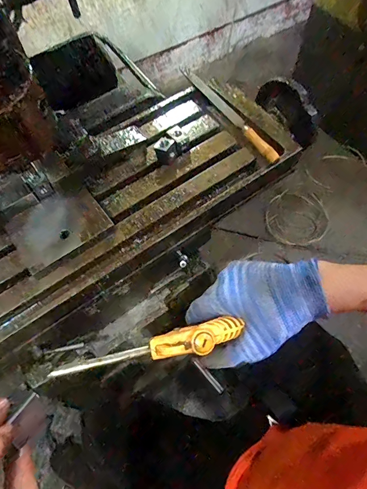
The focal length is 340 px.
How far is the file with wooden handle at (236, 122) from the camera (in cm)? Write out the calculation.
Opposite edges: (185, 70), (276, 161)
True span ≈ 22.8 cm
Span in pixels = √((276 − 185)² + (161 − 70)²) = 129 px
Depth = focal length × true span ÷ span in pixels = 340 × 22.8 ÷ 129 = 60.1 cm
